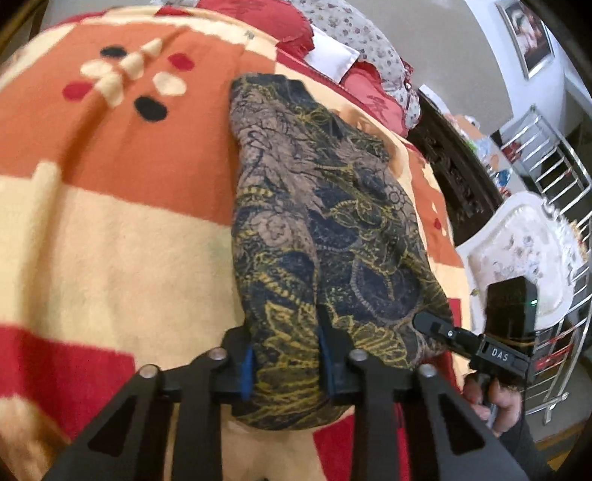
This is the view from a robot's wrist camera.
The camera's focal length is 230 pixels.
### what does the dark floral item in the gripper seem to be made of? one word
Fabric

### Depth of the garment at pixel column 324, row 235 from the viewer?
16 cm.

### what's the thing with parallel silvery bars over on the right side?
It looks like a metal railing or rack.

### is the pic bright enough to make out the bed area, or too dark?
It's bright enough, the bed area shows up clearly.

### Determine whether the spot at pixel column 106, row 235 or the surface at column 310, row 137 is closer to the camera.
The spot at pixel column 106, row 235.

